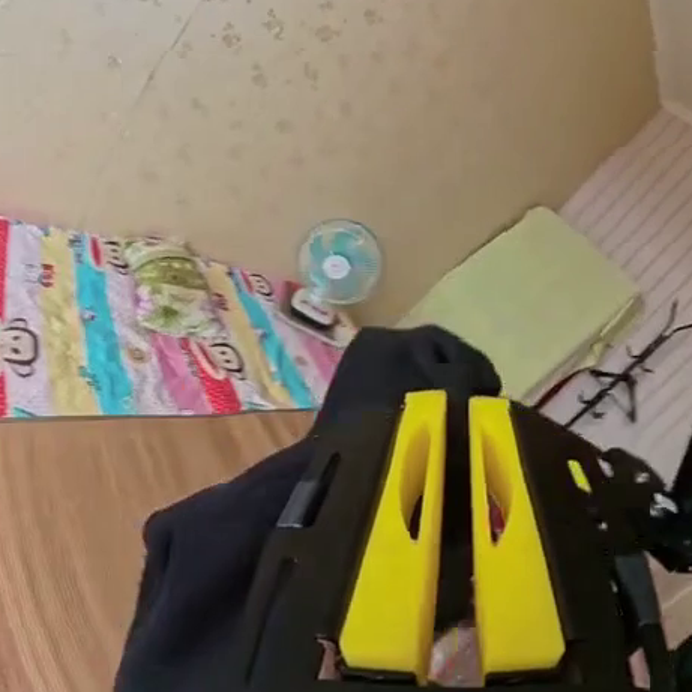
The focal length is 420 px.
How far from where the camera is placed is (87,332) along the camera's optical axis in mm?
1074

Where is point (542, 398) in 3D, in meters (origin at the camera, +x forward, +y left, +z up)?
(2.337, -1.179, -0.306)

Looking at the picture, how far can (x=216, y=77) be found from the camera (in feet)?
3.907

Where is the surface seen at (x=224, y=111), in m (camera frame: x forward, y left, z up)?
(1.290, 0.432, 0.759)

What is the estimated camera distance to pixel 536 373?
2.346 meters

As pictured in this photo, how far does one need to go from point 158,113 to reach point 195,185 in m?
0.302

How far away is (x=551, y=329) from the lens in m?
2.343

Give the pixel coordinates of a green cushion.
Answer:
[526,297]

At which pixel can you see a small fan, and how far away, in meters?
(336,261), 1.775 meters

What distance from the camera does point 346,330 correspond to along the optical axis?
203.1 centimetres

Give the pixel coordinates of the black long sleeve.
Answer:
[203,568]

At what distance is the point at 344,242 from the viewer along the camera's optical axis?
5.692 ft

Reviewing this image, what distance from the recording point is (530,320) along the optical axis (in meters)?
2.408

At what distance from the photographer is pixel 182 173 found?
1.380 metres
